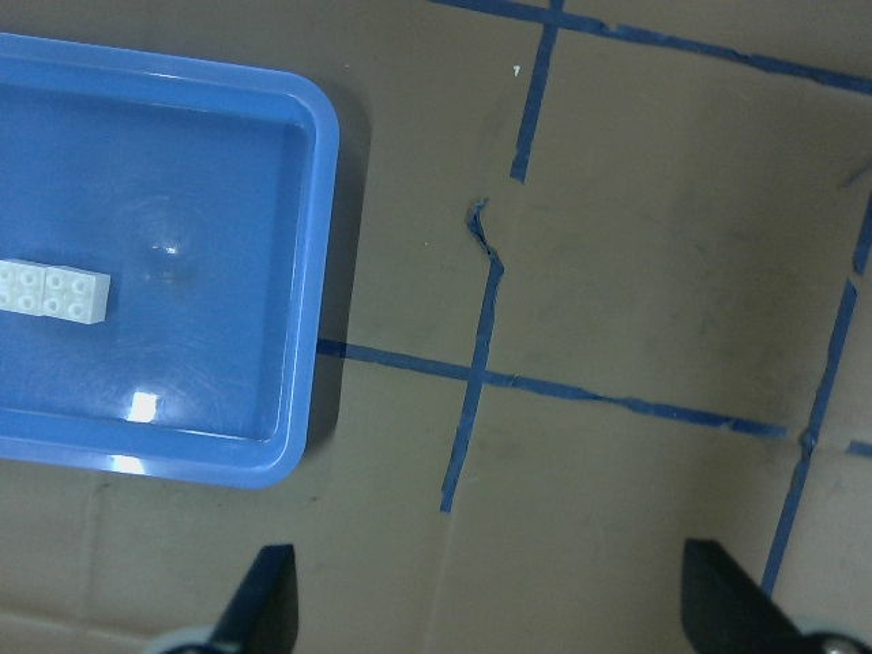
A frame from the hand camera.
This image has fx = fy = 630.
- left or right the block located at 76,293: left
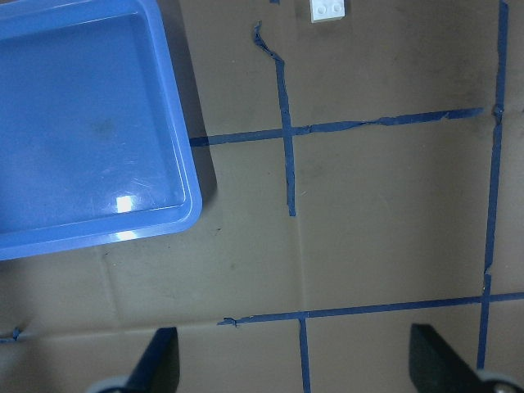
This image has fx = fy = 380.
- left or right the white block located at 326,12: right
